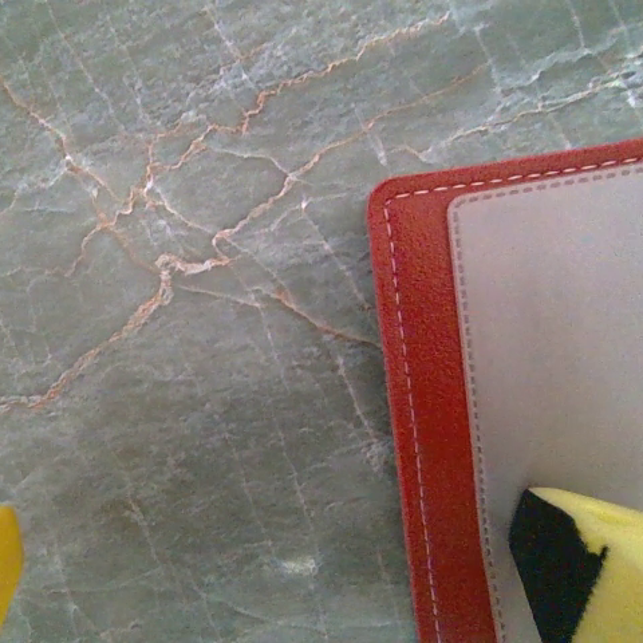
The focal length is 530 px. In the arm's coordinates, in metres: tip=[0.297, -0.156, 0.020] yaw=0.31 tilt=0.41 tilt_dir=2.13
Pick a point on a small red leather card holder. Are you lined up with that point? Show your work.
Small red leather card holder: at (501, 257)
Spot straight below the gripper: (271, 495)
Gap right in the picture ≈ 0.042 m
Gap up in the picture ≈ 0.045 m
Picture right, in the arm's axes = (cos(yaw), sin(yaw)) = (cos(0.31), sin(0.31)) = (0.952, 0.305)
Picture up, in the arm's axes = (-sin(yaw), cos(yaw)) = (-0.305, 0.952)
Move = gap right × picture right + gap up × picture up = 0.042 × (0.952, 0.305) + 0.045 × (-0.305, 0.952) = (0.026, 0.056) m
Goal = tip + move = (0.297, -0.156) + (0.026, 0.056) = (0.323, -0.100) m
Distance to move = √(0.026² + 0.056²) = 0.062 m
Lined up (within 0.02 m)? 0.062 ≥ 0.02, so no
